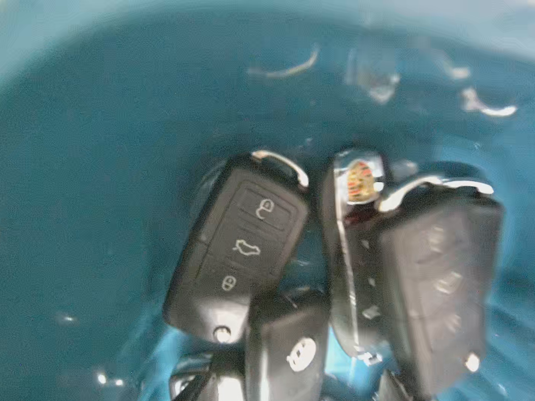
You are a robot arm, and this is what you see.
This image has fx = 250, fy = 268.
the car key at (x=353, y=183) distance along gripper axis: 13 mm.
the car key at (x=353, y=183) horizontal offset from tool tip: Right: 16 mm.
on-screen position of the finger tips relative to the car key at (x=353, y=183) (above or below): Below.
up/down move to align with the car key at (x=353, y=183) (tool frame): Up: 67 mm.
